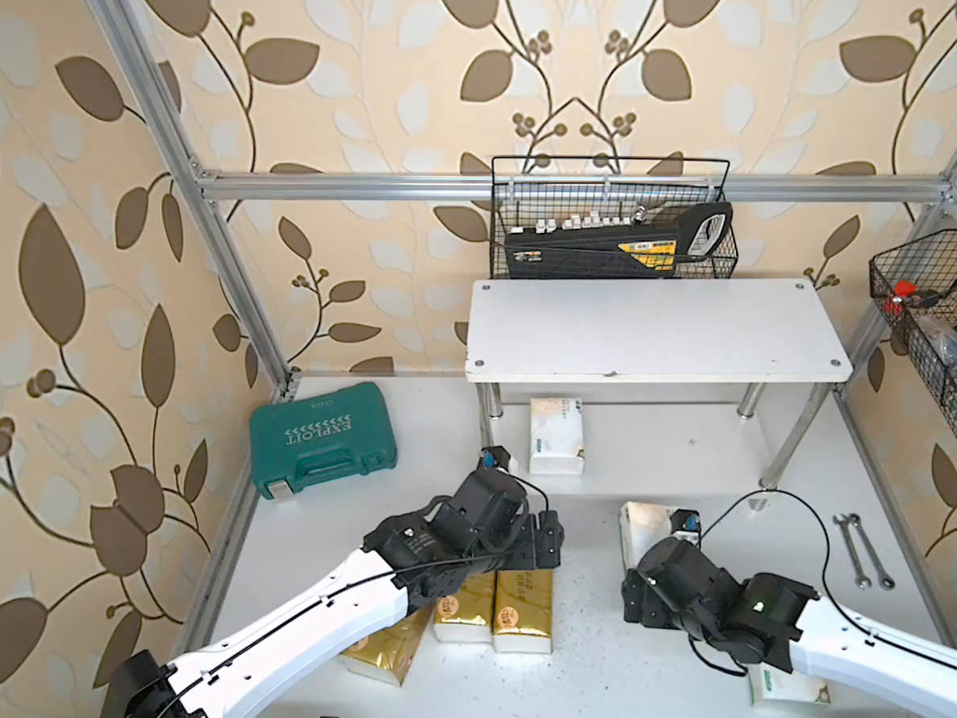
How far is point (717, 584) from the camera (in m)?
0.613
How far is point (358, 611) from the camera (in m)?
0.487
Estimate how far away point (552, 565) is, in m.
0.690
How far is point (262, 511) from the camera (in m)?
1.041
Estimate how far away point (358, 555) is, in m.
0.525
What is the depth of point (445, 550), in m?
0.544
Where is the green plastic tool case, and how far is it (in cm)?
(343, 433), 106.9 cm
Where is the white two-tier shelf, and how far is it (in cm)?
(660, 328), 80.5 cm
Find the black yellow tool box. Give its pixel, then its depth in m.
(642, 243), 0.824 m
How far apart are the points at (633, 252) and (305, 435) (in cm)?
65.4
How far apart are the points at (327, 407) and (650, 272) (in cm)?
63.7
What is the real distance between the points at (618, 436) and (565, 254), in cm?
34.8
